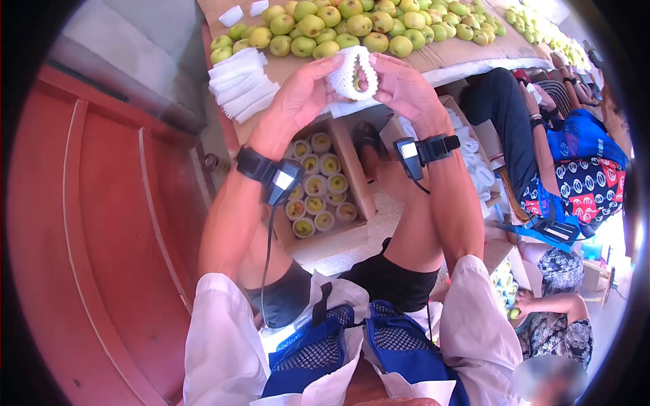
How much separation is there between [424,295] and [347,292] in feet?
0.599

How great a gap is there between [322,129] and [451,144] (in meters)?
0.552

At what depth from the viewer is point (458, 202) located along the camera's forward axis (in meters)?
0.269

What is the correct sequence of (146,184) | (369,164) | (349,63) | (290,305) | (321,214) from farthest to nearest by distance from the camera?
1. (321,214)
2. (369,164)
3. (146,184)
4. (290,305)
5. (349,63)

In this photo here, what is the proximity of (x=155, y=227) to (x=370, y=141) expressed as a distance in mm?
813

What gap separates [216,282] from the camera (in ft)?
0.812

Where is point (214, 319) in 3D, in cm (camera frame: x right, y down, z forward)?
(-13.1, 13.2, 20.1)

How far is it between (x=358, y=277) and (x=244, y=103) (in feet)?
1.613

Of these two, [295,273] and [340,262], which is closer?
[295,273]

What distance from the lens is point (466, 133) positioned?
544mm

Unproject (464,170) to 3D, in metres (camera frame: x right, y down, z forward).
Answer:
(0.221, -0.063, 0.266)

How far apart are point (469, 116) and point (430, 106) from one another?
0.525 m

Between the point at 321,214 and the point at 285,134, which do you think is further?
the point at 321,214

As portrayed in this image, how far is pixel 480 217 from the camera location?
0.266 metres

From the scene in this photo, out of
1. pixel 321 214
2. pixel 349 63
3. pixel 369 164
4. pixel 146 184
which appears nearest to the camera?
pixel 349 63

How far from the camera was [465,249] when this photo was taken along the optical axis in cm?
27.1

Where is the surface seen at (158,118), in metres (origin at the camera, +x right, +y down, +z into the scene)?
(-0.686, -0.382, 0.596)

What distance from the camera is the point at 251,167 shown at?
0.264 meters

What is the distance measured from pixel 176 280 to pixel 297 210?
488 mm

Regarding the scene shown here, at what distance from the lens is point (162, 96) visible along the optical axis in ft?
1.793

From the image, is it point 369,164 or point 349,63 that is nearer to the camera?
point 349,63

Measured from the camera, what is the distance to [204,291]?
0.772 ft

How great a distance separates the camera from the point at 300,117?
0.279 metres
